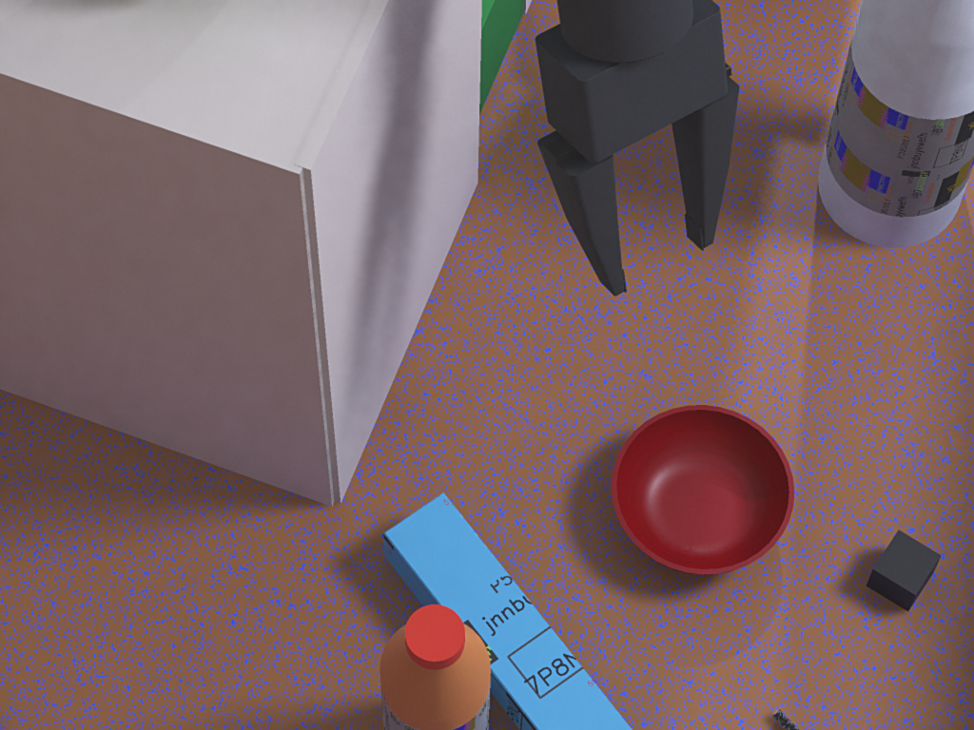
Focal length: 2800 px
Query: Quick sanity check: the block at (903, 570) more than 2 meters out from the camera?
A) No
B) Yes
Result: A
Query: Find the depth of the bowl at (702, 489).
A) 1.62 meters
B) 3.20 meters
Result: A
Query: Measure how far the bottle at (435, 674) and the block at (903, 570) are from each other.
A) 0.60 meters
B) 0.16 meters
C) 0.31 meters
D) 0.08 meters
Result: C
